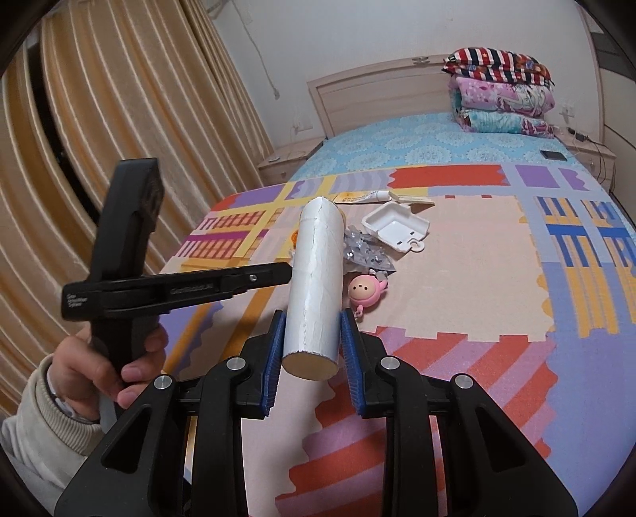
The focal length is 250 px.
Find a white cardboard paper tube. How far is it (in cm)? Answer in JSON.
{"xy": [312, 327], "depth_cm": 10.2}
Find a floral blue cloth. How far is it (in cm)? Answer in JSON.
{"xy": [431, 138], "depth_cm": 89.5}
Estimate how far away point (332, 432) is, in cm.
12.3
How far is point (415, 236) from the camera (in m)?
0.20
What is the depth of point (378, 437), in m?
0.11
